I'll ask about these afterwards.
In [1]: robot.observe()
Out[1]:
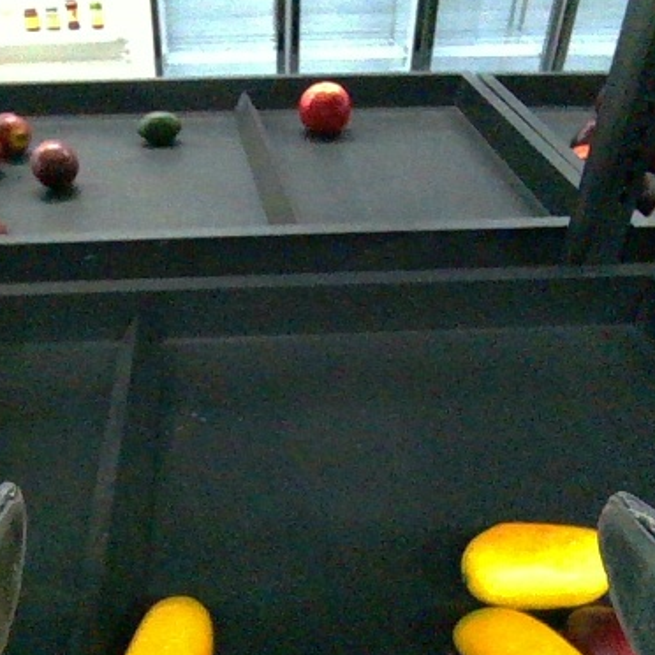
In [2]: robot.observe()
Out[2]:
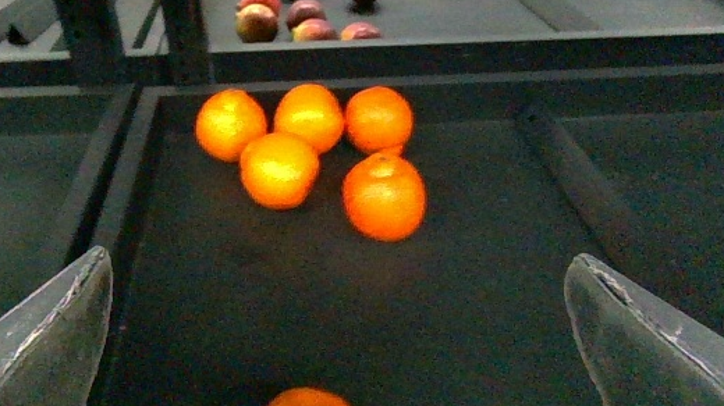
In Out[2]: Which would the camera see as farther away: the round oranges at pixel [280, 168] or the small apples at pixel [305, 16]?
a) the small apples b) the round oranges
a
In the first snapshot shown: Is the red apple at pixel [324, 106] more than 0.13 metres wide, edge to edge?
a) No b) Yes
a
